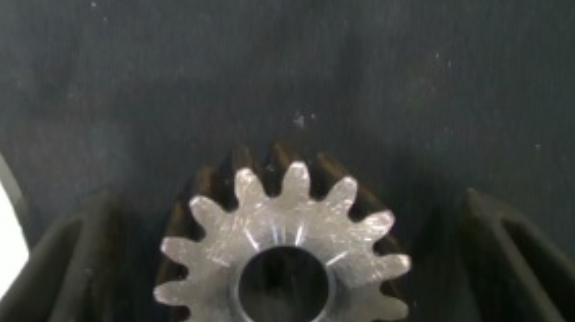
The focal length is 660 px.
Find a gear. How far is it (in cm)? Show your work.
Pixel: (290, 231)
Opposite edges: (185, 276), (384, 285)
Size in pixels = sqrt((384 - 185)^2 + (285 - 276)^2) = 199 px
Actual size: about 3.2 cm
Distance from the camera = focal length * actual size / size in pixels = 660 * 3.2 / 199 = 10.6 cm
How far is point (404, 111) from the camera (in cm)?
12.4
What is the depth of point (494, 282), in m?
0.10
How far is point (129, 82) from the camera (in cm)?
12.3
